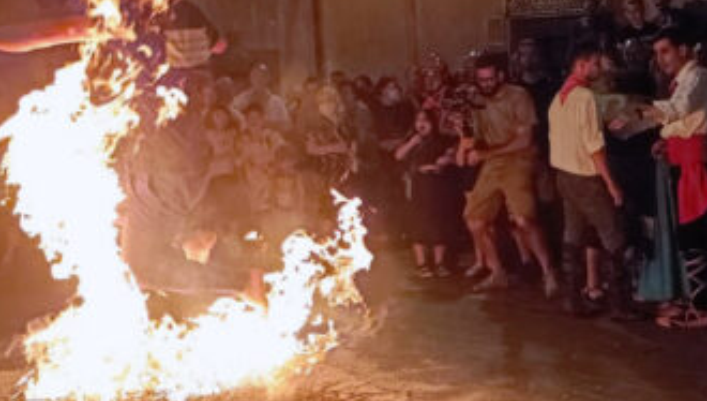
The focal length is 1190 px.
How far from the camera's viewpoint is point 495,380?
7799 mm

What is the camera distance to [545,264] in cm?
1065

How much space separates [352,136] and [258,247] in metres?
2.93

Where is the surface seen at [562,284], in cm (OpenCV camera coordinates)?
(188, 75, 1078)

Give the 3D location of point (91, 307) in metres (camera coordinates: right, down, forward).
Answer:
(-1.61, 0.66, 7.35)

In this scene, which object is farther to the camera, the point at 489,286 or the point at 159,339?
the point at 489,286

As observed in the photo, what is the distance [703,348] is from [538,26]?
801 centimetres

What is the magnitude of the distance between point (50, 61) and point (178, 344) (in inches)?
495

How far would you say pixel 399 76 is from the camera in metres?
17.3

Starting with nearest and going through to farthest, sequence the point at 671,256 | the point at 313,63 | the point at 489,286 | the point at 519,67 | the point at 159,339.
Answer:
the point at 159,339, the point at 671,256, the point at 489,286, the point at 519,67, the point at 313,63

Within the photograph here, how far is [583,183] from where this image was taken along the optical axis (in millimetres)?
9383

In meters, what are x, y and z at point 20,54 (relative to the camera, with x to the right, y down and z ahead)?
(-5.34, -2.34, 19.08)

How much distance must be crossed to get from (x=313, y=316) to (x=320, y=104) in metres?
3.51

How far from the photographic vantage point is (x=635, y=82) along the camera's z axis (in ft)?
35.2

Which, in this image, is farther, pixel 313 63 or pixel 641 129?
pixel 313 63

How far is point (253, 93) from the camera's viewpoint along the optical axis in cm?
1395

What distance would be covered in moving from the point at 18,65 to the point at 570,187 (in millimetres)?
12194

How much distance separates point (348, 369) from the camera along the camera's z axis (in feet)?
26.8

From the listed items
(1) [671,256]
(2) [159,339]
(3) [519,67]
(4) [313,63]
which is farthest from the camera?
(4) [313,63]

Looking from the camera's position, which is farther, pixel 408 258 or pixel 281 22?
pixel 281 22

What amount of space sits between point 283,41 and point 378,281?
25.8ft

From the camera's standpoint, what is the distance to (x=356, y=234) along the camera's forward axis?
10.9 metres

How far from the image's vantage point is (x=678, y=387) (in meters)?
7.48
